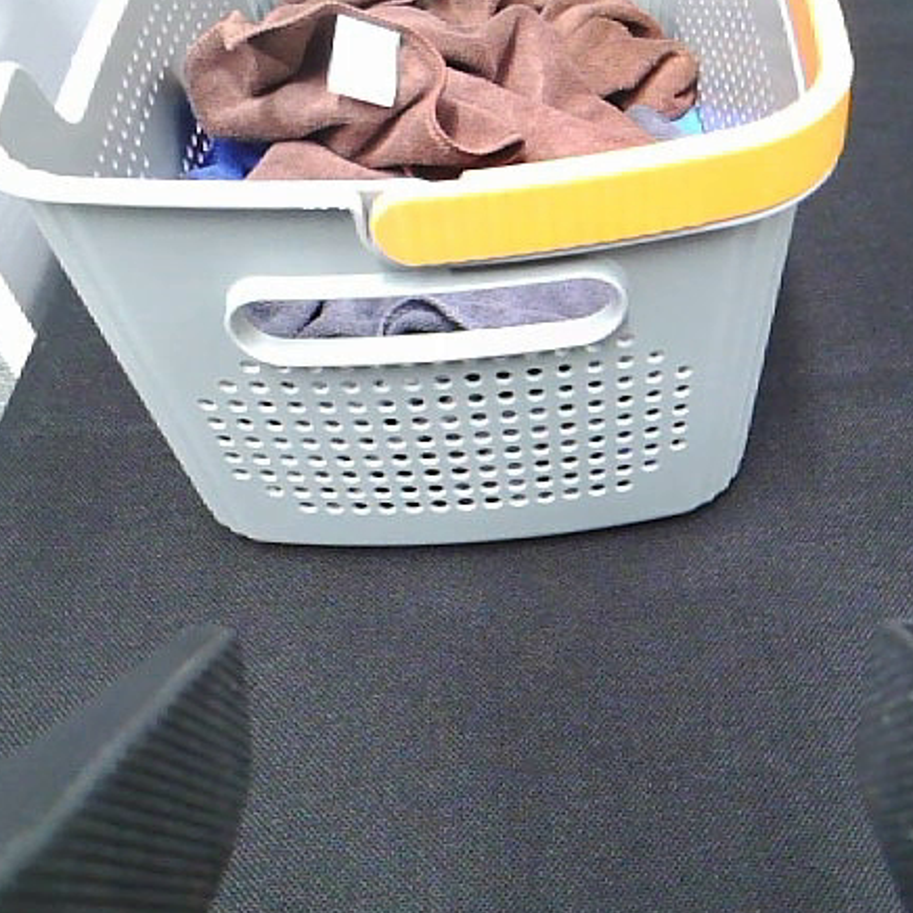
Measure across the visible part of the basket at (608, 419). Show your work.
Physical span: about 21.7 cm
Opposite edges: (59, 257), (784, 257)
Span in the image = 784 - 59 = 725 px
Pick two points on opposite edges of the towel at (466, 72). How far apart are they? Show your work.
Physical span: about 24.8 cm
Opposite edges: (185, 76), (696, 70)
Span in the image = sqrt((696 - 185)^2 + (76 - 70)^2) = 511 px
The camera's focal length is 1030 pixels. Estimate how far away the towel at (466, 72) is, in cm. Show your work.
Depth = focal length * physical span / span in the image = 1030 * 24.8 / 511 = 50.0 cm
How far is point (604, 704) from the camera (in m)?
0.383
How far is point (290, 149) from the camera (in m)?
0.439
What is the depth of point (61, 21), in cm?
62.9
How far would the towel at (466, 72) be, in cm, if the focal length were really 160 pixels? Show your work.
Depth = focal length * physical span / span in the image = 160 * 24.8 / 511 = 7.8 cm
